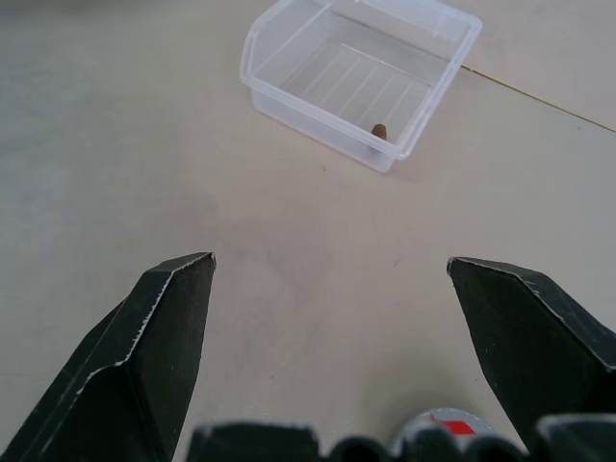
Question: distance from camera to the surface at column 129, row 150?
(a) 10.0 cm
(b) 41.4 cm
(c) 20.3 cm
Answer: (c) 20.3 cm

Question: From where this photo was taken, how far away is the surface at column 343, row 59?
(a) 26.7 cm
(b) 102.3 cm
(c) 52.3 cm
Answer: (a) 26.7 cm

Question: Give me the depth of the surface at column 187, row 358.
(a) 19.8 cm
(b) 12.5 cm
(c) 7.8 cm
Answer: (c) 7.8 cm

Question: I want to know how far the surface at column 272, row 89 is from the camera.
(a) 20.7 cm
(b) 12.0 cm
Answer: (a) 20.7 cm

